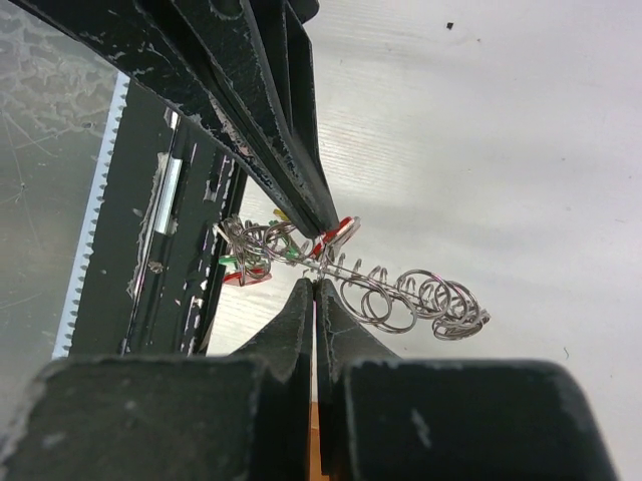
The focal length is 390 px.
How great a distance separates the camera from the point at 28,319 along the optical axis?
360 mm

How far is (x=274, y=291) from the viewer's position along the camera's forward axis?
1.150 feet

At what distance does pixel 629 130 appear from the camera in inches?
13.17

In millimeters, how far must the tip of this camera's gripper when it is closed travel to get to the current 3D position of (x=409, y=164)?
228

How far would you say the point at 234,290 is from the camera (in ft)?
1.158

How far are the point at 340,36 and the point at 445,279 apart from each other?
0.237 metres

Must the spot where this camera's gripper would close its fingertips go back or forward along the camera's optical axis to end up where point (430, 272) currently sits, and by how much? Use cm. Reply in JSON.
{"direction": "forward", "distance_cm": 19.2}

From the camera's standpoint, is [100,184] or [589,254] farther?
[100,184]

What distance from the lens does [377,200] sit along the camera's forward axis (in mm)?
347

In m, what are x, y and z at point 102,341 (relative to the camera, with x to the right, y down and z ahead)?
(-0.199, 0.091, 0.354)

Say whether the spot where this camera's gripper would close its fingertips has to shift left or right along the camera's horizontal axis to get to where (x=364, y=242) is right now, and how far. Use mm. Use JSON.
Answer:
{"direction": "right", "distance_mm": 40}

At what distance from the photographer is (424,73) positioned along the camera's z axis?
347 mm

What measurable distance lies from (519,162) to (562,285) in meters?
0.112

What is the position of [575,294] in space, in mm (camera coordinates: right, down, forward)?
(219, 45, 334)

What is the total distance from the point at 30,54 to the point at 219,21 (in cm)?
38.5

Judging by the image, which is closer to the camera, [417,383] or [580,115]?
[417,383]

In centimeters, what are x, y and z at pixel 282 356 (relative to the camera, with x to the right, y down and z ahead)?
(-0.8, 2.2, 7.6)

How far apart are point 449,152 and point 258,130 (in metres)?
0.266

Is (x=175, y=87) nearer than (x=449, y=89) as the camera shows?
Yes

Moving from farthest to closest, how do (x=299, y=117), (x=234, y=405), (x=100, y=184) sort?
(x=100, y=184)
(x=299, y=117)
(x=234, y=405)

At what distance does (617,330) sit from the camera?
0.331 meters

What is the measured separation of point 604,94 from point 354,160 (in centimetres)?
22.4

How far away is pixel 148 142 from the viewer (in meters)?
0.356

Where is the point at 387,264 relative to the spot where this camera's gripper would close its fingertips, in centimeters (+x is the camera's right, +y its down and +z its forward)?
(6.1, 0.3, 19.5)

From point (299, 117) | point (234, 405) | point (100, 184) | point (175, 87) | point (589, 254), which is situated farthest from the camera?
point (100, 184)

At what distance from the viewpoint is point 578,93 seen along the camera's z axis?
33.8cm

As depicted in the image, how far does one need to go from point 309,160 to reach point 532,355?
29.7cm
